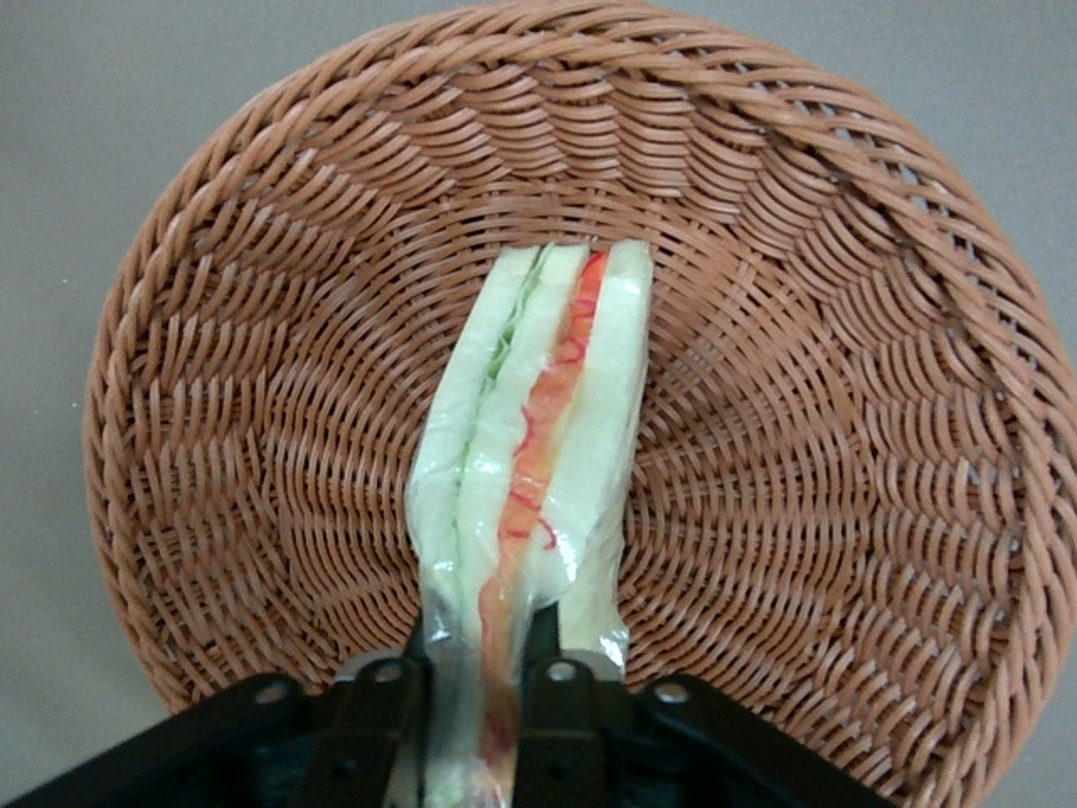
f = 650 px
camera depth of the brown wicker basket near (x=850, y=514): 216 mm.
